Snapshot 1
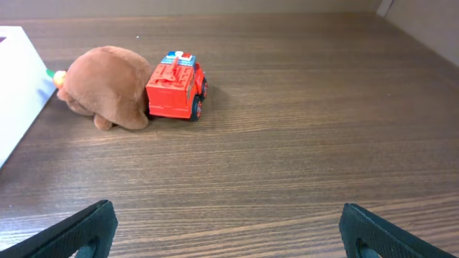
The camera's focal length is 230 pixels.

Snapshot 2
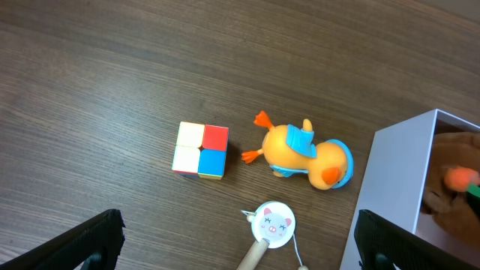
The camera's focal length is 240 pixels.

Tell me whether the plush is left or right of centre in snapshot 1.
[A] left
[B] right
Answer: A
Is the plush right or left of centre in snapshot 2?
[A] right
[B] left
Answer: A
